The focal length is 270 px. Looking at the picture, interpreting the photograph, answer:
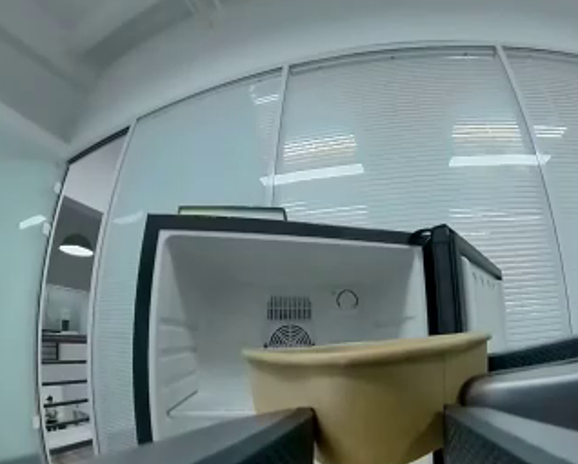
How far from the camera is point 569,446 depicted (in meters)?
0.033

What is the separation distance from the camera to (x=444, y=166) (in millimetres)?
948

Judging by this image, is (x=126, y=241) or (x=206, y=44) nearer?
(x=126, y=241)

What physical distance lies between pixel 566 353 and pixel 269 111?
148.5 centimetres

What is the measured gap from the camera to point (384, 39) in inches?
49.97

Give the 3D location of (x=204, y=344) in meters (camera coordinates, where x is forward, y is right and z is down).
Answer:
(0.516, -0.171, 0.210)

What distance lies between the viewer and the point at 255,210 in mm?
438

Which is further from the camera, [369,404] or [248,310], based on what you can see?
[248,310]

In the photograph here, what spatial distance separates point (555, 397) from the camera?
0.053m

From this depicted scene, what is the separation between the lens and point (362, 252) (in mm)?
410

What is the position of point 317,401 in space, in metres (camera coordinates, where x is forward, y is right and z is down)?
(0.102, 0.009, 0.070)

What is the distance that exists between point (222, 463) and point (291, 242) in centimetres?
33.5

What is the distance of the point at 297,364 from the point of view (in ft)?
0.363

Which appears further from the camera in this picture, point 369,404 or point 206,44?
point 206,44

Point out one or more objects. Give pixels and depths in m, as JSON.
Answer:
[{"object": "fridge", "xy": [317, 304], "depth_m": 0.561}]

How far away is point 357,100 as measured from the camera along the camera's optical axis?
122.0cm

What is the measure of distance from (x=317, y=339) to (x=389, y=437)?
466 mm

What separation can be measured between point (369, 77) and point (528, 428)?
1.482 m
